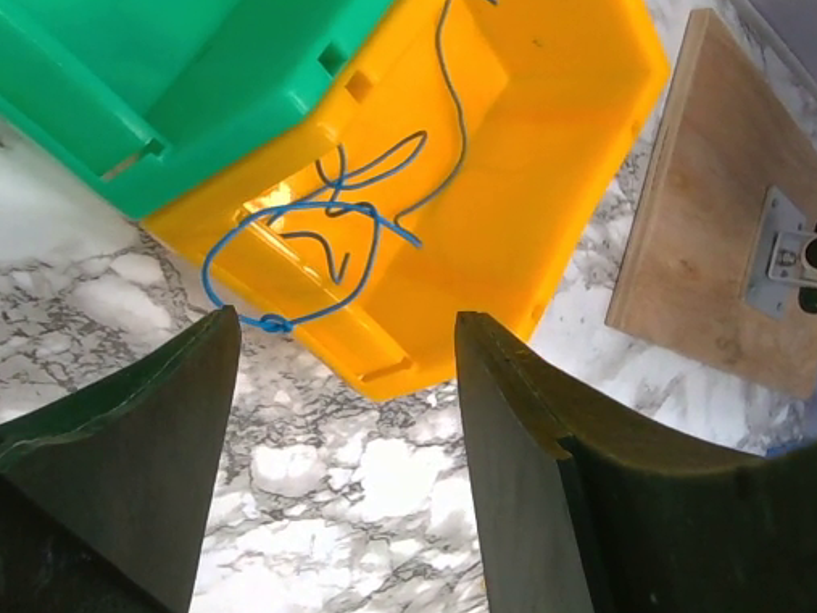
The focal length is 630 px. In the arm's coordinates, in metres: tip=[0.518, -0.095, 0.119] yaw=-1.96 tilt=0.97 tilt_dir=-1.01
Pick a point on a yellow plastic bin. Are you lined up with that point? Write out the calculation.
Yellow plastic bin: at (558, 70)
Going straight down, the gripper lands at: (228, 287)
Error right in the image: about 0.161 m
Error up in the image: about 0.079 m
Image right, in the arm's axes = (cos(yaw), sin(yaw)) = (cos(-1.96), sin(-1.96)) = (-0.379, -0.925)
Image up, in the arm's axes = (-sin(yaw), cos(yaw)) = (0.925, -0.379)
Move = error right * image right + error up * image up = 0.161 * (-0.379, -0.925) + 0.079 * (0.925, -0.379) = (0.012, -0.179) m
Target = tip + move = (0.518, -0.095) + (0.012, -0.179) = (0.530, -0.274) m
Length of the move = sqrt(0.012^2 + (-0.179)^2) = 0.179 m
Lined up (within 0.02 m)? 0.179 >= 0.02, so no
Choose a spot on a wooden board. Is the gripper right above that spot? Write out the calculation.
Wooden board: at (730, 142)
Going straight down, the gripper lands at: (228, 287)
Error right in the image: about 0.410 m
Error up in the image: about 0.051 m
Image right, in the arm's axes = (cos(yaw), sin(yaw)) = (cos(-1.96), sin(-1.96)) = (-0.379, -0.925)
Image up, in the arm's axes = (-sin(yaw), cos(yaw)) = (0.925, -0.379)
Move = error right * image right + error up * image up = 0.410 * (-0.379, -0.925) + 0.051 * (0.925, -0.379) = (-0.108, -0.399) m
Target = tip + move = (0.518, -0.095) + (-0.108, -0.399) = (0.410, -0.494) m
Length of the move = sqrt((-0.108)^2 + (-0.399)^2) = 0.413 m
Lined up (within 0.02 m)? 0.413 >= 0.02, so no
